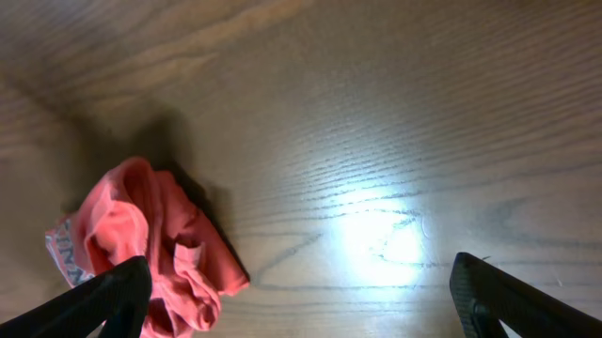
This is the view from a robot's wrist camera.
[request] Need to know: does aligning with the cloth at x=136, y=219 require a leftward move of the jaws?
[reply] Yes
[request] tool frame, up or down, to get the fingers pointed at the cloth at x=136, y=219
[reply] down
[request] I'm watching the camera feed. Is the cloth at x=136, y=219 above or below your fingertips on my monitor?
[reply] Above
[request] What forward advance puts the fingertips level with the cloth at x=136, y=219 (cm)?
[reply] 13.9
